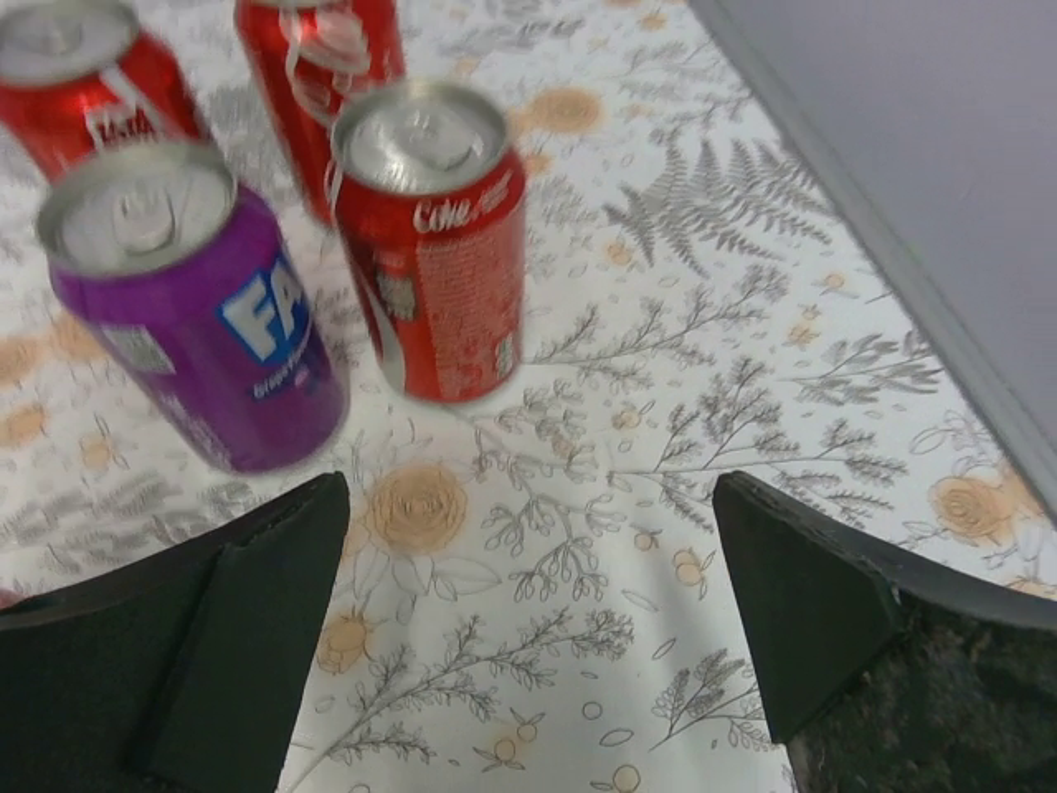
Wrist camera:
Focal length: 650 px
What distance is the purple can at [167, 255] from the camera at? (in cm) 17.1 cm or so.
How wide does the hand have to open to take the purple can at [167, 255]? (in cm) Something like 6.2 cm.
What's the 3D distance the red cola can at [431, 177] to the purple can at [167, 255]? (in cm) About 7.5 cm.
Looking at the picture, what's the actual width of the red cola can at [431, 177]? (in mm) 59 mm, roughly.
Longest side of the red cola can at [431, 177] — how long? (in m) I'd put the red cola can at [431, 177] at 0.117 m.
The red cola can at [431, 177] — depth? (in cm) Maybe 19.0 cm.
